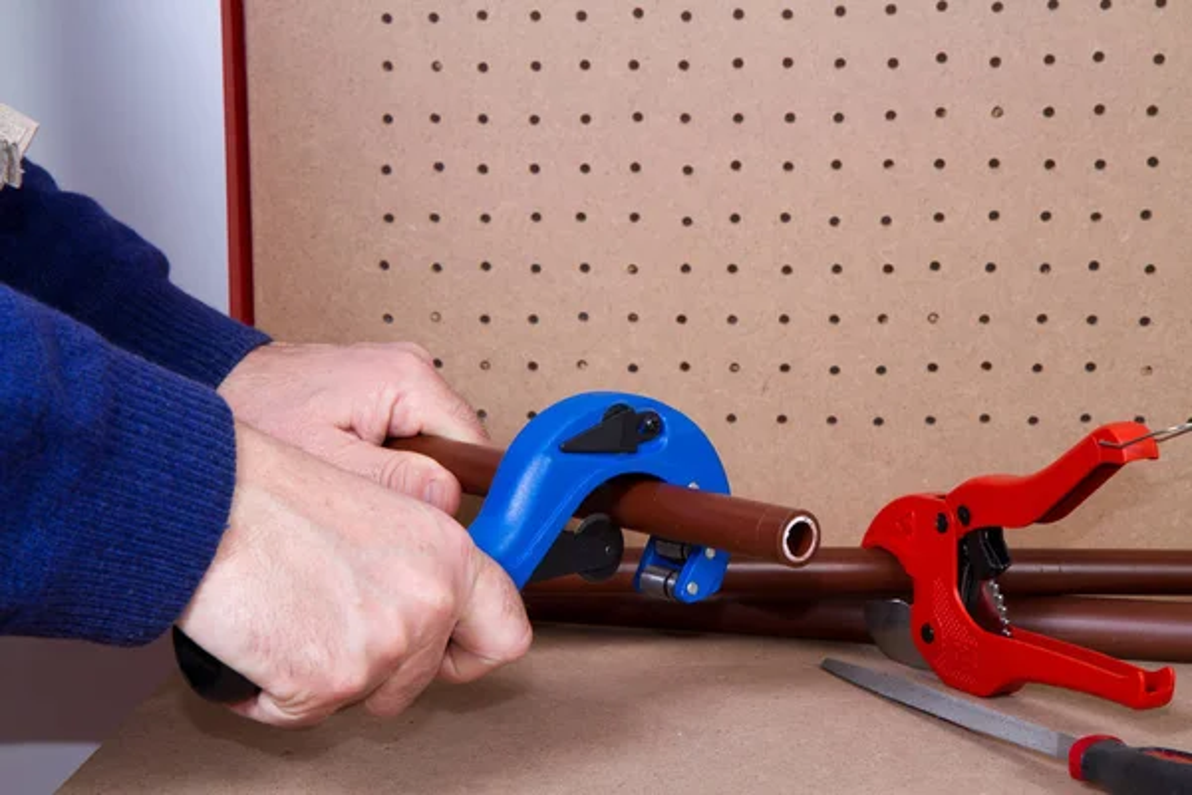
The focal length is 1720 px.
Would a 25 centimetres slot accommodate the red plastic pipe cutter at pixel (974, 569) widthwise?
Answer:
yes
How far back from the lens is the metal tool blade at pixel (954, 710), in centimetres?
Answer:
Approximately 62.8 centimetres.
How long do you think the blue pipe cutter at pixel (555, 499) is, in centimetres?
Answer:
around 18.7 centimetres
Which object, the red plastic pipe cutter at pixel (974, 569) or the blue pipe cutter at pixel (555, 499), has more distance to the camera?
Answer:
It would be the red plastic pipe cutter.
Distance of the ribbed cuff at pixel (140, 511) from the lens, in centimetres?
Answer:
That's 48.8 centimetres.
